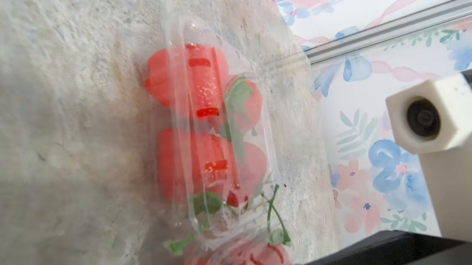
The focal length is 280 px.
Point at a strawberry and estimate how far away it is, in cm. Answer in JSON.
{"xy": [193, 62], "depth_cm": 14.2}
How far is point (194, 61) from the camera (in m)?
0.142
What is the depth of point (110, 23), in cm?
13.7
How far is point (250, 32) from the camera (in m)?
0.322
